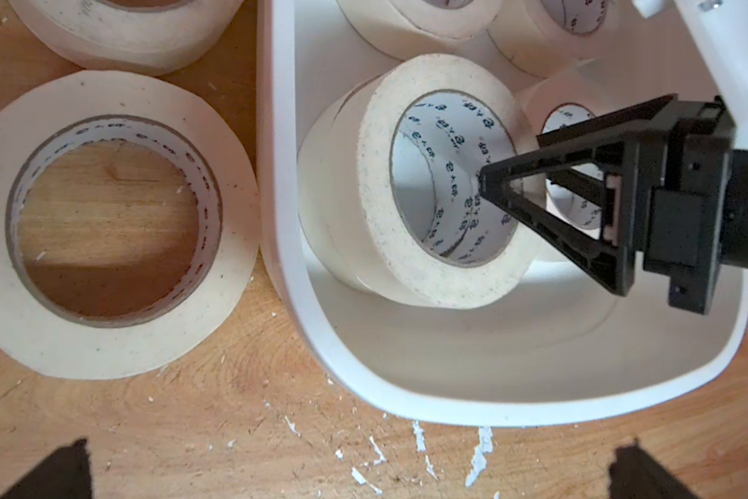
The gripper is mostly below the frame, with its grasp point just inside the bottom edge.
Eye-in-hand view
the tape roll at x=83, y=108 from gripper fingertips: 17.1 cm.
